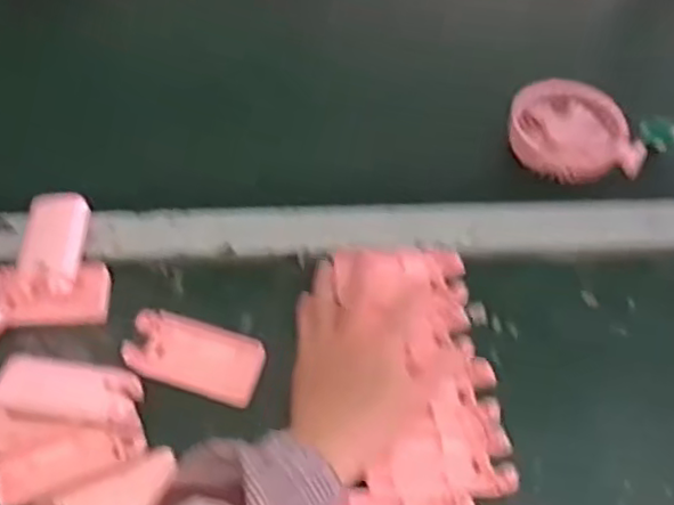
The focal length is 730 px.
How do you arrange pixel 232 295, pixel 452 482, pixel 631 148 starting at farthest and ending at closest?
1. pixel 631 148
2. pixel 232 295
3. pixel 452 482

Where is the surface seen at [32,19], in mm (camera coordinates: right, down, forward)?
(-608, -465, 1406)

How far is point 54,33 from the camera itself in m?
1.450

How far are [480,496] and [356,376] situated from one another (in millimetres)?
106

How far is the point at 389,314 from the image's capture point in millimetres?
522

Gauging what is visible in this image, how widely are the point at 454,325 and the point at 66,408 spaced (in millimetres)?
273

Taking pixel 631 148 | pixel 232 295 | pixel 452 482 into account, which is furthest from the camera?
pixel 631 148

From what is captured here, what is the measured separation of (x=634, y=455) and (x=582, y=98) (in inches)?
12.05

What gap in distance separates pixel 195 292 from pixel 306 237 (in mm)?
98

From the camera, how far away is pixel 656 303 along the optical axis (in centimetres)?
56.8

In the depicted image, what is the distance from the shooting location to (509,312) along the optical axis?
1.843 ft

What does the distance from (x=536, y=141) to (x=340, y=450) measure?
0.314 metres

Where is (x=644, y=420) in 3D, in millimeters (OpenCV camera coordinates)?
(207, 114, 521)

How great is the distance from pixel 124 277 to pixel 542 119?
1.226 ft

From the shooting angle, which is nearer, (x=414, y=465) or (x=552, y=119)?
(x=414, y=465)

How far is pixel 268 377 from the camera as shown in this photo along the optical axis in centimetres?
51.5

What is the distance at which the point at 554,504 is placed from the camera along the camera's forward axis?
1.583 feet

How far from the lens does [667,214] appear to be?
0.622m

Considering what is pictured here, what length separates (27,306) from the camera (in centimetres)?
52.1

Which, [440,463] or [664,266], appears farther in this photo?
[664,266]

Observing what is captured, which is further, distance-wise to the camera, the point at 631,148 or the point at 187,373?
the point at 631,148

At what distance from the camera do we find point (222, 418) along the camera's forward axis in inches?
19.61

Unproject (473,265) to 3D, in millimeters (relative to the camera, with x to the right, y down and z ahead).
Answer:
(104, 10, 578)
